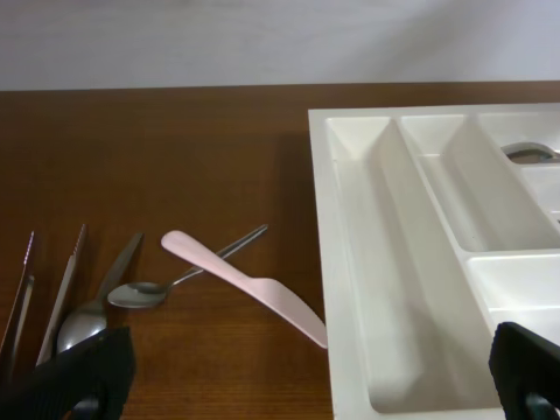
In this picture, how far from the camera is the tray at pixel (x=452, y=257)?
26.0 cm
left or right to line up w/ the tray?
Right
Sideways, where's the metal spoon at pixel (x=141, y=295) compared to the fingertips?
12.8 cm left
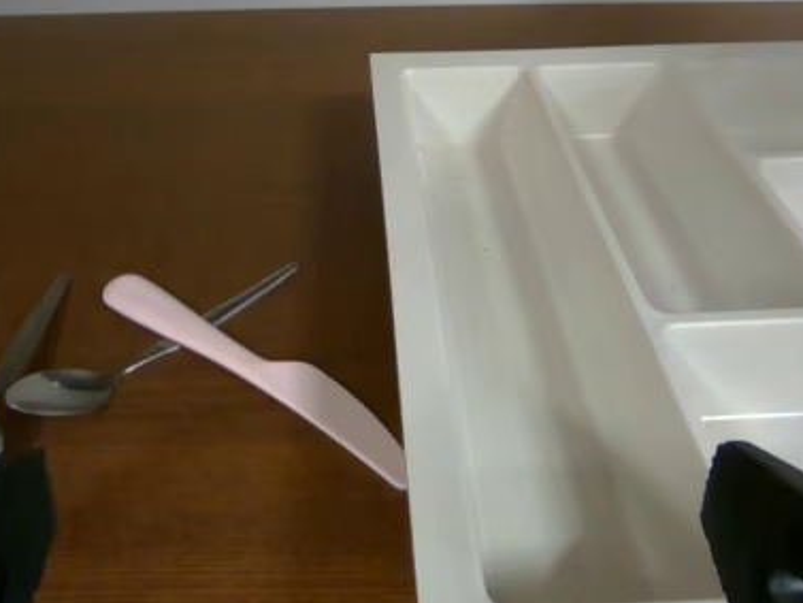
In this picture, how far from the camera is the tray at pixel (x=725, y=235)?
33.7 cm
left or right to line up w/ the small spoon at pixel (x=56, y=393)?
Left
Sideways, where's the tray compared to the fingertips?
16.7 cm right
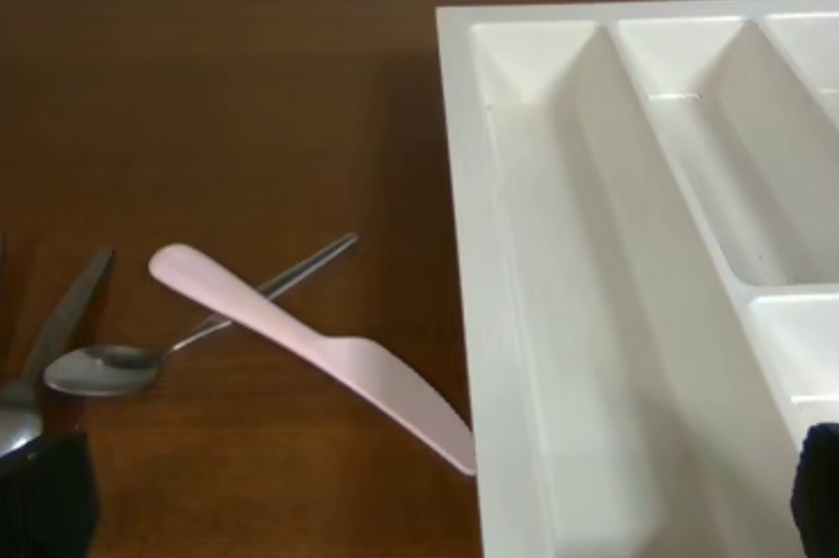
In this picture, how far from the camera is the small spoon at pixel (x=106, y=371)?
27.9 cm
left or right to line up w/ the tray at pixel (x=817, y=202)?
Right
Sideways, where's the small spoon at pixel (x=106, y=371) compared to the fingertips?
13.0 cm left
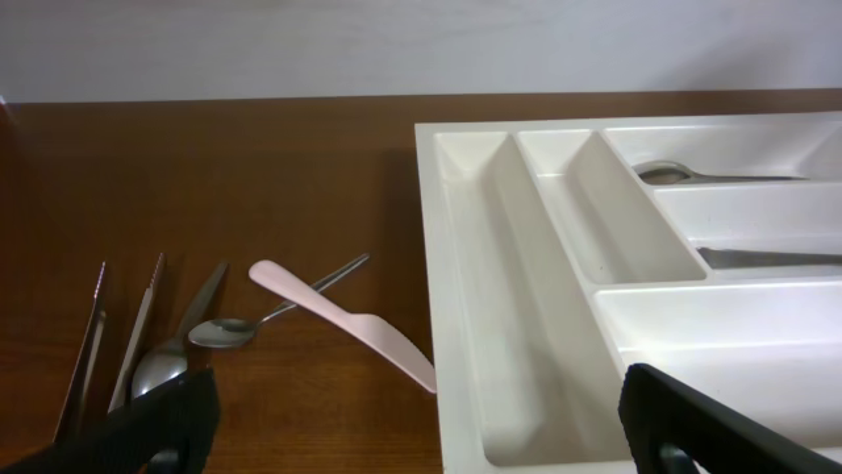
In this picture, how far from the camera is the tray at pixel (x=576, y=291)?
26.0 cm
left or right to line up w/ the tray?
Right
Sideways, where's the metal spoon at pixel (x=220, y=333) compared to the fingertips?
13.2 cm left
